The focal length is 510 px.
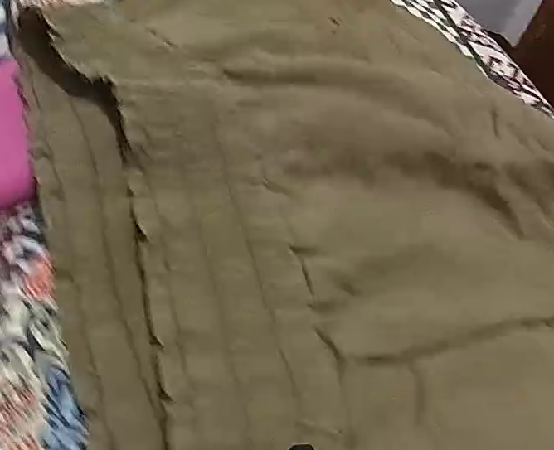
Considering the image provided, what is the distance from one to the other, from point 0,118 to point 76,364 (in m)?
0.170

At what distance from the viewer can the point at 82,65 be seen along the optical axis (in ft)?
0.655

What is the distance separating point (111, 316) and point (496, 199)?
0.685 feet

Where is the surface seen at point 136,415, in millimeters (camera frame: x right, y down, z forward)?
(-38, 53, 130)

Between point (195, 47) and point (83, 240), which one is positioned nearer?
point (83, 240)

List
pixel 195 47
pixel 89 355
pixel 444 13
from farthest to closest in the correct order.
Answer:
1. pixel 444 13
2. pixel 195 47
3. pixel 89 355

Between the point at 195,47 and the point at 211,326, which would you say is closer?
the point at 211,326

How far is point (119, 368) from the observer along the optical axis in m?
0.137

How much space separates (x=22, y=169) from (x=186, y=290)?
0.109 meters

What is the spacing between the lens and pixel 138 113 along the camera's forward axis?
184mm

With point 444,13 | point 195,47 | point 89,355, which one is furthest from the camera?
point 444,13

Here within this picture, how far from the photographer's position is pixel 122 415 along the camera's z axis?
0.130 m

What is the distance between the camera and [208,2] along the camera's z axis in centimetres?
28.3

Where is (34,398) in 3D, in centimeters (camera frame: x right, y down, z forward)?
(-6.8, 4.8, 12.6)

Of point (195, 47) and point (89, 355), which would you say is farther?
point (195, 47)

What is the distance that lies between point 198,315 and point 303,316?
0.034 m

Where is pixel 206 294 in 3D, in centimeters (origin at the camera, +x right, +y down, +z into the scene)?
(-2.1, 2.1, 15.2)

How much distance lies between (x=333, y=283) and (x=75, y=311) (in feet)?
0.286

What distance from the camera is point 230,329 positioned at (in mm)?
147

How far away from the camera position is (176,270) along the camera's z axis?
15.3cm

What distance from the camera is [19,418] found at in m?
0.120

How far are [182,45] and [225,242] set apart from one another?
121 mm

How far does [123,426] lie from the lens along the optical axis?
128 mm
